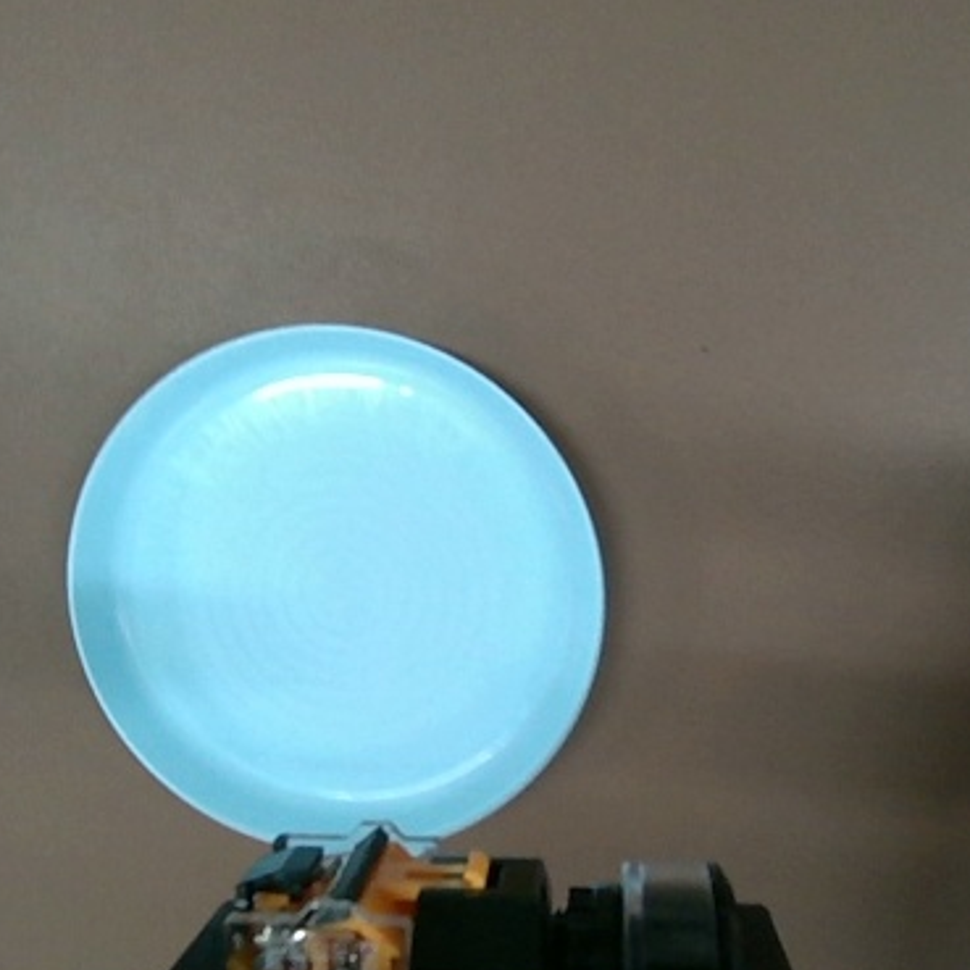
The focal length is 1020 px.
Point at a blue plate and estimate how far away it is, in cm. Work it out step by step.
Pixel: (340, 584)
Edge pixels: (69, 585), (600, 577)
Size in the image = √((600 - 69)² + (585 - 577)²) = 531 px
Physical size ≈ 18.4 cm
Distance = focal length × physical size / size in the image = 1020 × 18.4 / 531 = 35.3 cm
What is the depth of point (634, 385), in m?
0.352
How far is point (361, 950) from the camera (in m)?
0.128
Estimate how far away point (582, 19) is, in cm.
32.8
